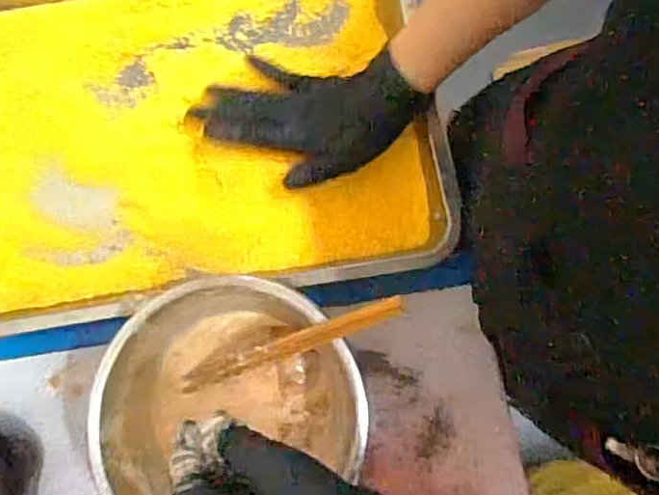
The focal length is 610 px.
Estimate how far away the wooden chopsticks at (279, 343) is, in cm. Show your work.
Edges: (182, 377), (401, 305)
Physical span ≈ 17.4 cm
Apparent span = √((401 - 182)² + (377 - 305)²) = 231 px
Distance from the camera = focal length · physical span / apparent span = 610 · 17.4 / 231 = 45.9 cm
